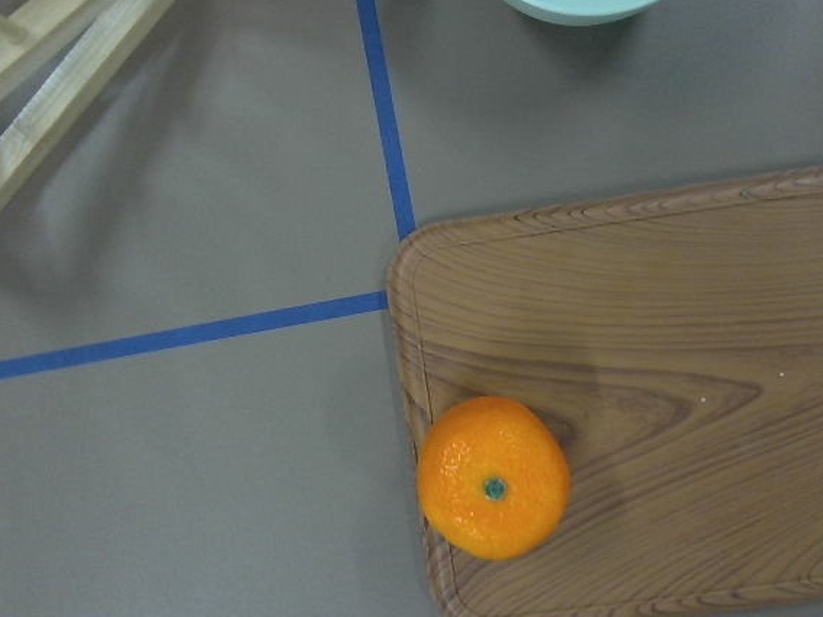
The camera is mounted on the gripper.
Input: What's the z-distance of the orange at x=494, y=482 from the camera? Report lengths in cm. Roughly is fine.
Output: 29 cm
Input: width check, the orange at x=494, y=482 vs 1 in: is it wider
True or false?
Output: true
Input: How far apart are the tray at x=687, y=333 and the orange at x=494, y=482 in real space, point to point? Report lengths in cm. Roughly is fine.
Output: 13 cm
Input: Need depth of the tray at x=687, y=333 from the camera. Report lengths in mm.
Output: 342 mm
